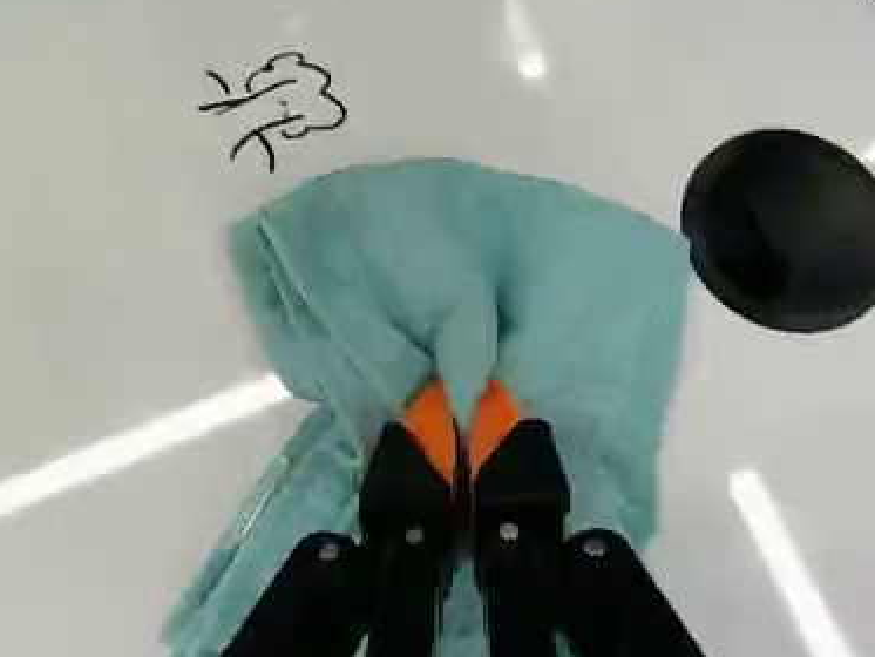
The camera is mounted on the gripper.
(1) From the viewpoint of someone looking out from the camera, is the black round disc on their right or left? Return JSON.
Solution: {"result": "right"}
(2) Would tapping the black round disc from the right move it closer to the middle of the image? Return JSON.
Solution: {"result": "yes"}
